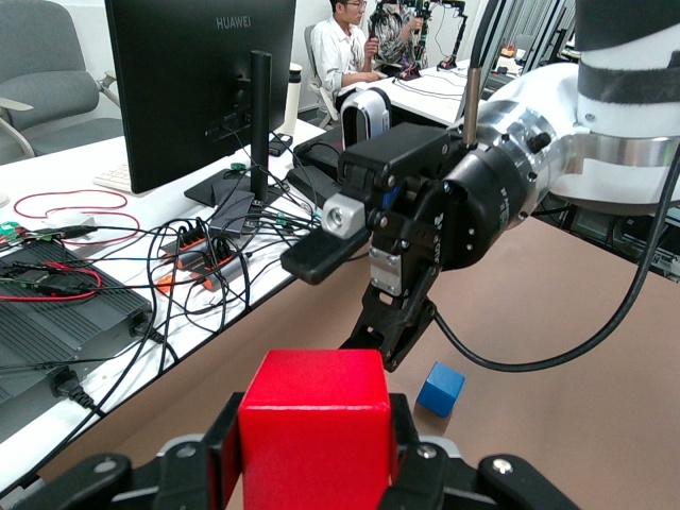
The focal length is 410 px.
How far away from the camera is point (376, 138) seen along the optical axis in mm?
272

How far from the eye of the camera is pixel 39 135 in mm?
1626

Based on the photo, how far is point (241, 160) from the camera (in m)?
1.132

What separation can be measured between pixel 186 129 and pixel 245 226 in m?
0.217

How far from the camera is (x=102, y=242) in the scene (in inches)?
30.11

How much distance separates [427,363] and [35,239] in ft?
2.229

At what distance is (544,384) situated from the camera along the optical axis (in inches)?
27.76

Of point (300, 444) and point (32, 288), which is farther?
point (32, 288)

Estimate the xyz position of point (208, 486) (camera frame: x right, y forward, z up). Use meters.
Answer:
(-0.034, 0.103, -0.057)

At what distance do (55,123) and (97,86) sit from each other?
23.2 centimetres

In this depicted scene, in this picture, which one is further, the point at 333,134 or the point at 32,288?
the point at 333,134

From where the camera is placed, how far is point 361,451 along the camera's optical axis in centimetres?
13.4

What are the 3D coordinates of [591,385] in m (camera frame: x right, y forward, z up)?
(0.439, 0.723, -0.222)

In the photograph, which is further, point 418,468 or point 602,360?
point 602,360

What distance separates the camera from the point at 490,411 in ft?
2.104

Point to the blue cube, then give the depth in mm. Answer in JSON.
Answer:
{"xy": [441, 388], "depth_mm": 597}

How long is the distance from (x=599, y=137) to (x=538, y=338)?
1.951 ft

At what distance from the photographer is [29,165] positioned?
93.3cm
